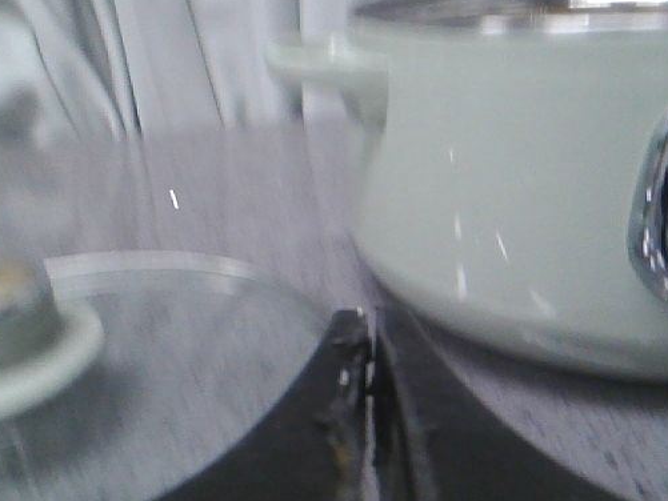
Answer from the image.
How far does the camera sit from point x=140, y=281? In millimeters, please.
366 mm
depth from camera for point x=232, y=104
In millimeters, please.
667 mm
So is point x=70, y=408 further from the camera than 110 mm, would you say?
yes
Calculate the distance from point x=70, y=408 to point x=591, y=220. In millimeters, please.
209 mm
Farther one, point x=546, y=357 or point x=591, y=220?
point x=546, y=357
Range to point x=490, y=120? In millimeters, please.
214 mm
